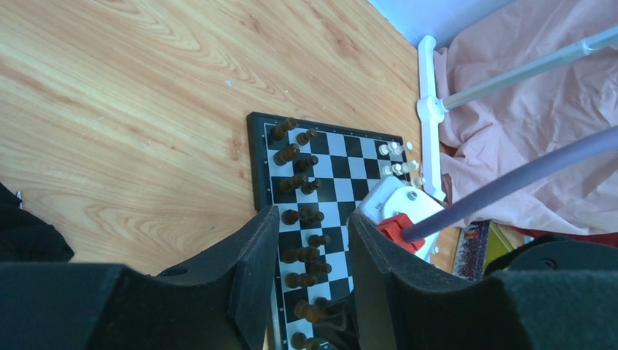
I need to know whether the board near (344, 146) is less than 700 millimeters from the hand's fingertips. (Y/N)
Y
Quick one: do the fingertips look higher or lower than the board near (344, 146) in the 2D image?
lower
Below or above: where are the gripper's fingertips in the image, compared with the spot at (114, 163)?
below
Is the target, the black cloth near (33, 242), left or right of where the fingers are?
left
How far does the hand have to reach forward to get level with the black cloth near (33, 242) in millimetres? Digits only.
20
